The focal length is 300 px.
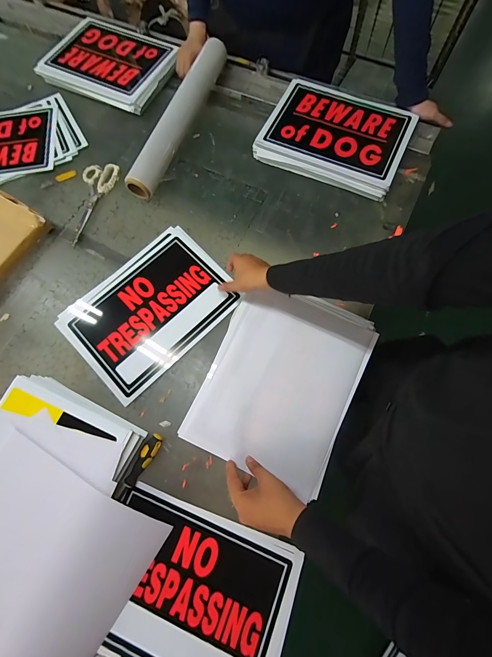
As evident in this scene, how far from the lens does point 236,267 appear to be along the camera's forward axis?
595 mm

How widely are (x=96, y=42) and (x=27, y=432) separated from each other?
1181mm

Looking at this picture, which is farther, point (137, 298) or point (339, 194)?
point (339, 194)

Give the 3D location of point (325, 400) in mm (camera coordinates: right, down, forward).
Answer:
(143, 129, 544)

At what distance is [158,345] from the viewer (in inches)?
26.37

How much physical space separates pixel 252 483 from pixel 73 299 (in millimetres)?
571

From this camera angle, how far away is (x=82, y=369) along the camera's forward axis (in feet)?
2.136

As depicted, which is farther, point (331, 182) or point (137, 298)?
point (331, 182)

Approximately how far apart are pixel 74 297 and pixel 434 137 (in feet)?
3.351

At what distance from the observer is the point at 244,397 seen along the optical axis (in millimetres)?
544

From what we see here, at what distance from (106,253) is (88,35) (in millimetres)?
819

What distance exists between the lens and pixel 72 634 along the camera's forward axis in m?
0.492

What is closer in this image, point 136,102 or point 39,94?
point 136,102

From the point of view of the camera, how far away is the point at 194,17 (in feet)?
2.942

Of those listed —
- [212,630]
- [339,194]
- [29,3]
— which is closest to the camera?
[212,630]

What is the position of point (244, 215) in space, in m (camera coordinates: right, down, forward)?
(-0.003, -0.289, 0.775)

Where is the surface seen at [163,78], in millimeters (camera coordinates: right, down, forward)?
(-251, -762, 923)

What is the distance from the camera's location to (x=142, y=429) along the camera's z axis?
1.968ft

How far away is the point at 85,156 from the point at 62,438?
2.514 feet

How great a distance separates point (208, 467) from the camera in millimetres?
587

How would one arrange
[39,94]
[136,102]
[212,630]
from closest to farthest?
[212,630], [136,102], [39,94]

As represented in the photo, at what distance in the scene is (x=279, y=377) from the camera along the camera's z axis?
55.1 cm

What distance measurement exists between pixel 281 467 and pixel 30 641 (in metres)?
0.469
